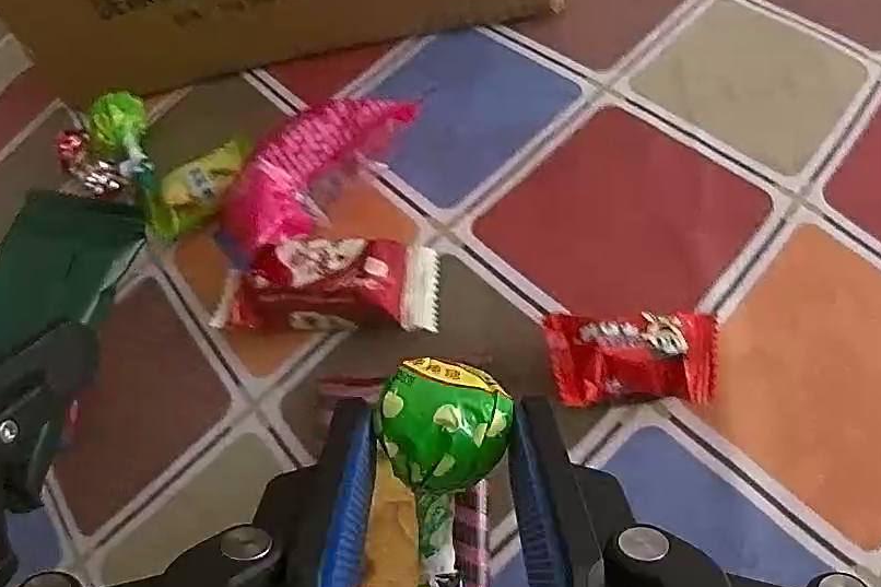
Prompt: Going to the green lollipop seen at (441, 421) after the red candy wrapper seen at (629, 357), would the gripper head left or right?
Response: left

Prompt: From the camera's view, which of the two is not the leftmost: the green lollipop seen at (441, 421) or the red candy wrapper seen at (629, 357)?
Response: the red candy wrapper

